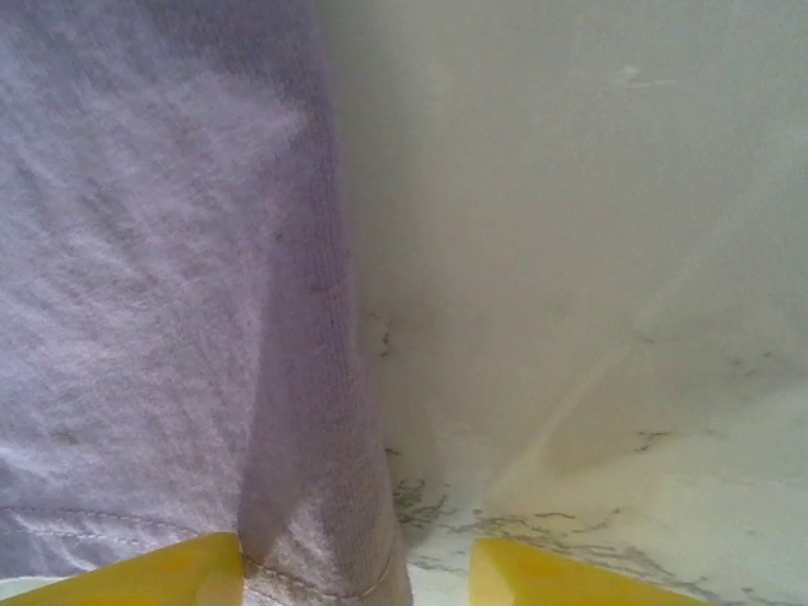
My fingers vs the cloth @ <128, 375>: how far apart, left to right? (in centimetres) 3.7 centimetres to the left
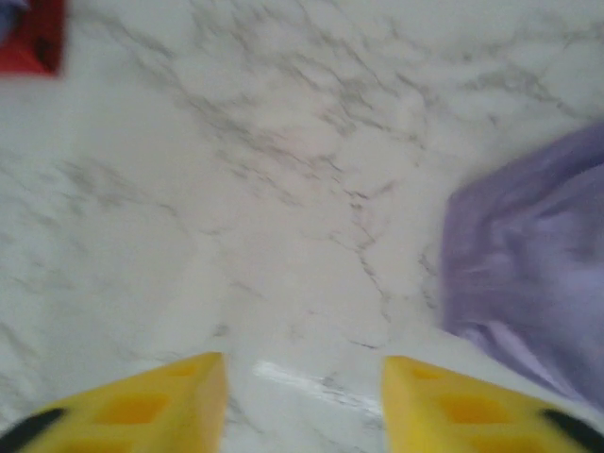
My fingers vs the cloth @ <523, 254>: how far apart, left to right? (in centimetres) 11.5 centimetres to the right
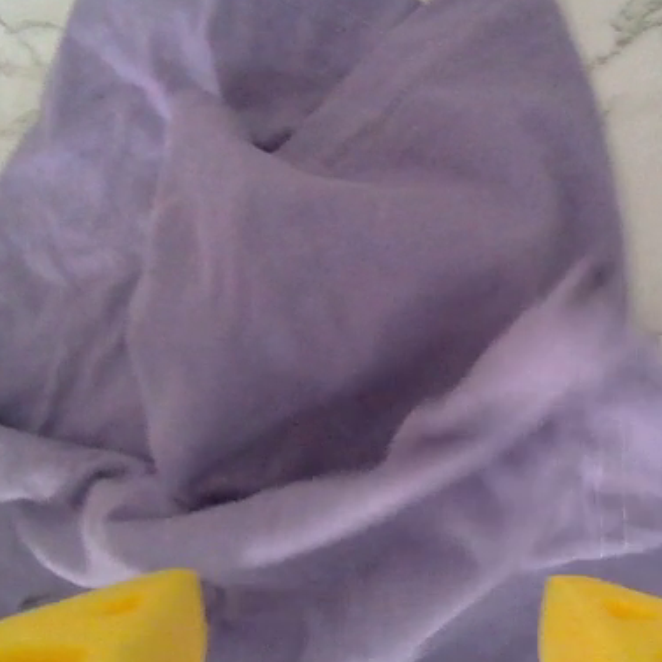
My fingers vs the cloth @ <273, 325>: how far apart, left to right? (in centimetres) 3.1 centimetres to the left
